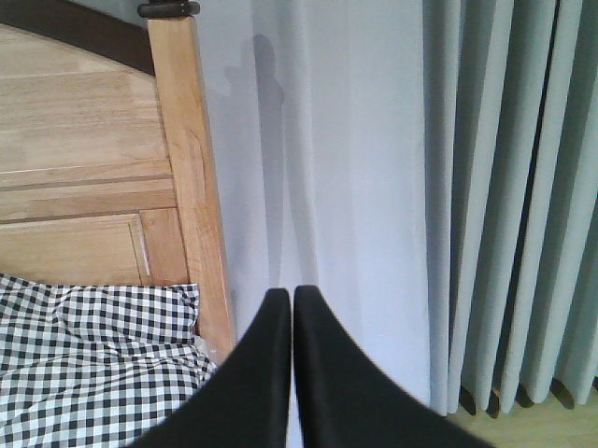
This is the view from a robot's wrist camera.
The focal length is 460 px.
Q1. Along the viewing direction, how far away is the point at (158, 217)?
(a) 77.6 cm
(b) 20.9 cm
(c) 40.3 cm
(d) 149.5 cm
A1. (a)

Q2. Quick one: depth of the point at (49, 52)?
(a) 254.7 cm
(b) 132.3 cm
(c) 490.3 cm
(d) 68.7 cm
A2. (d)

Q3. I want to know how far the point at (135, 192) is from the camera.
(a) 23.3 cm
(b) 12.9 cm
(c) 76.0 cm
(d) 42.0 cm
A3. (c)

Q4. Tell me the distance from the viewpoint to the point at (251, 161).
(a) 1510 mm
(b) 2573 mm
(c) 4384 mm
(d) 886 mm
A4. (d)

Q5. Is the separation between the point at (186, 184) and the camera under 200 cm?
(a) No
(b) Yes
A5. (b)

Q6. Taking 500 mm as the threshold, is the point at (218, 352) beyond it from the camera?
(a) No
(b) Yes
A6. (b)

